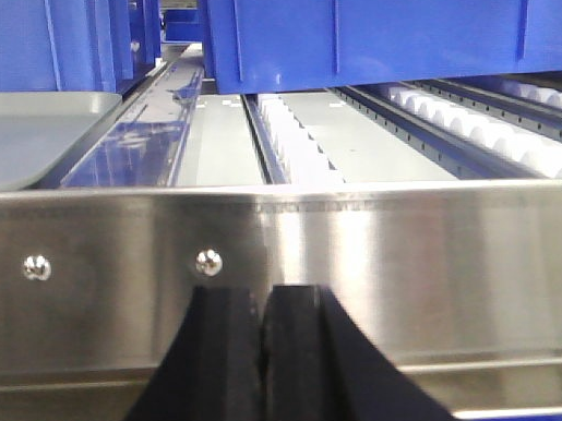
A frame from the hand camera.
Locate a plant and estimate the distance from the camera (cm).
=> This photo doesn't show any plant.
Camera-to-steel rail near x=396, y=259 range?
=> approximately 20 cm
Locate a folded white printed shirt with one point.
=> This photo doesn't show any folded white printed shirt.
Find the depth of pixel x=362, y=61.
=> approximately 58 cm
